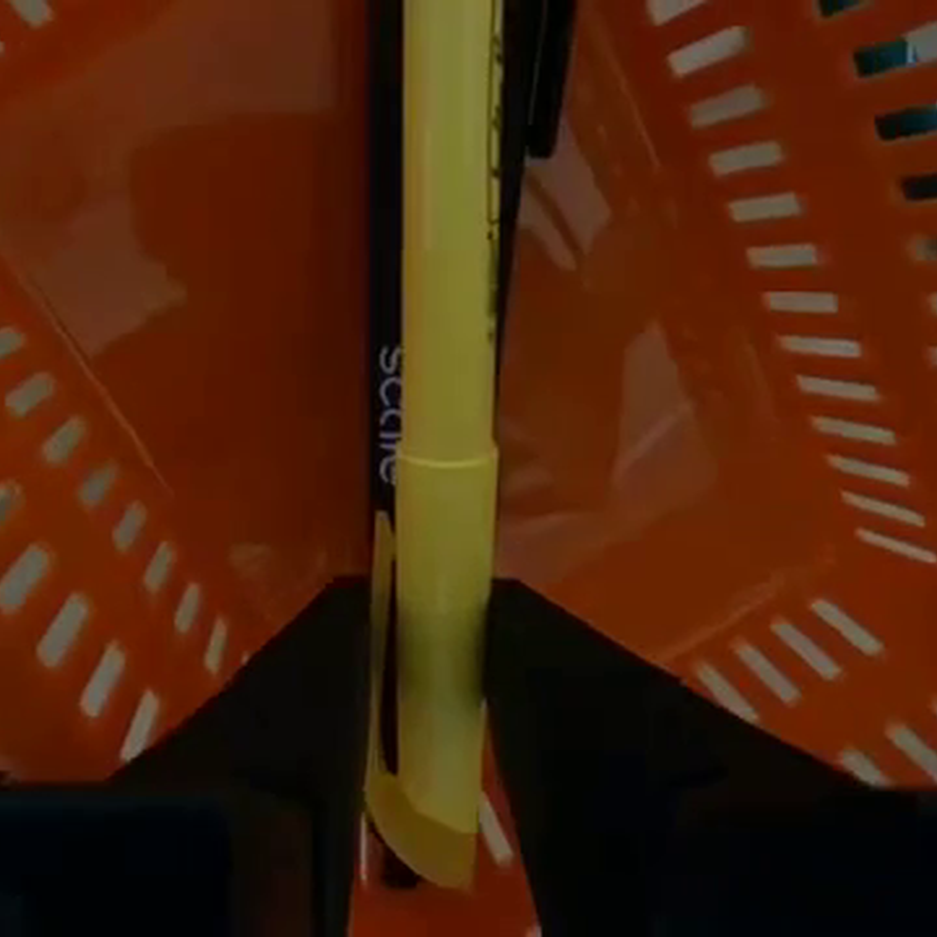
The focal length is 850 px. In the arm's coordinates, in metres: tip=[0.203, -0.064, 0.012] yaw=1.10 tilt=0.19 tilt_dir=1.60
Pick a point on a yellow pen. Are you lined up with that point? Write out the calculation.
Yellow pen: at (448, 261)
Spot straight below the gripper: (437, 622)
Offset right in the picture ≈ -0.004 m
Offset up in the picture ≈ 0.045 m
Picture right, in the arm's axes = (cos(yaw), sin(yaw)) = (cos(1.10), sin(1.10)) = (0.454, 0.891)
Picture up, in the arm's axes = (-sin(yaw), cos(yaw)) = (-0.891, 0.454)
Move = offset right × picture right + offset up × picture up = -0.004 × (0.454, 0.891) + 0.045 × (-0.891, 0.454) = (-0.042, 0.017) m
New position = tip + move = (0.203, -0.064) + (-0.042, 0.017) = (0.161, -0.047) m
Distance to move = √((-0.042)² + 0.017²) = 0.045 m
Lined up (within 0.02 m)? 0.045 ≥ 0.02, so no
